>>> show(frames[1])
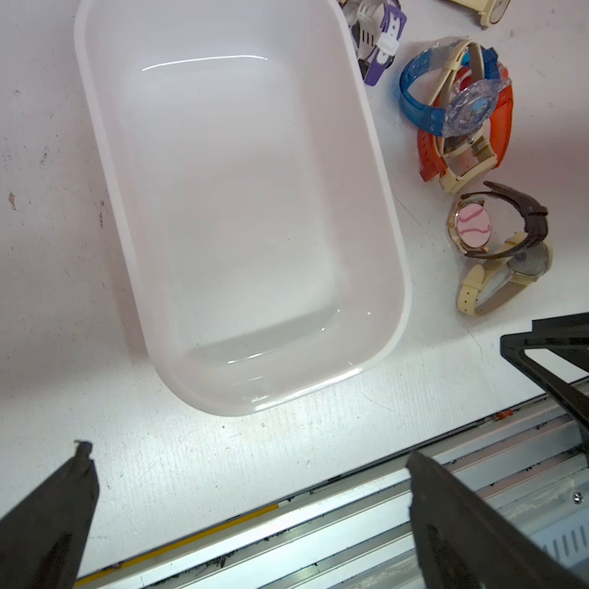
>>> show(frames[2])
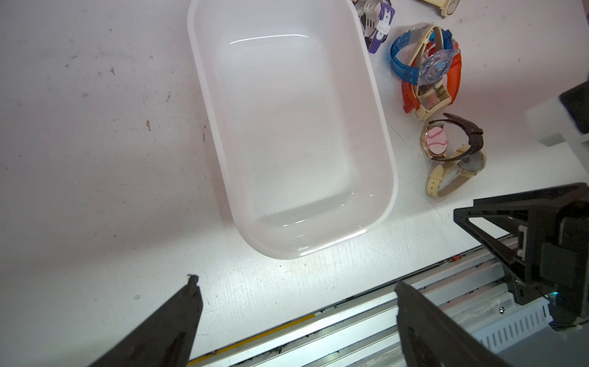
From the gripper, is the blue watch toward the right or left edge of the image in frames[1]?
Right.
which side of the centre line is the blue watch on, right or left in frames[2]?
Right.
